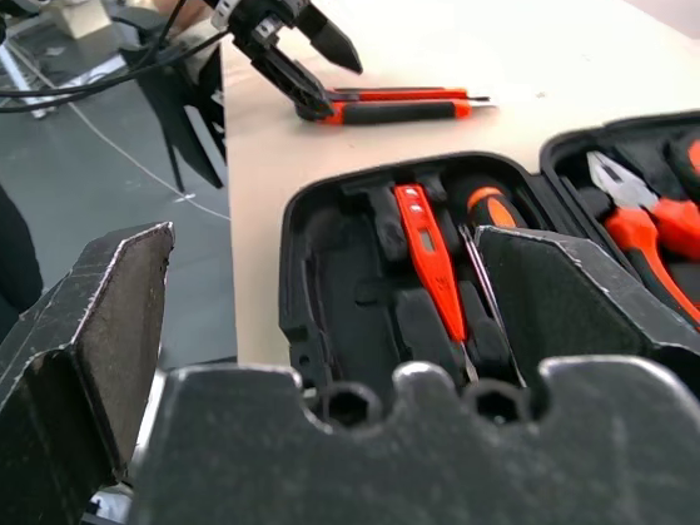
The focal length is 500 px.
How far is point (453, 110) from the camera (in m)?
0.369
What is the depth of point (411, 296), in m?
0.235
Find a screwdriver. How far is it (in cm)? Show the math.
Location: (426, 239)
Edge pixels: (425, 286), (454, 277)
Span in the image = sqrt((454 - 425)^2 + (286 - 277)^2) = 30 px
Real span: about 1.5 cm
Depth = focal length * real span / span in the image = 500 * 1.5 / 30 = 25.0 cm
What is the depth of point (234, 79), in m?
0.490
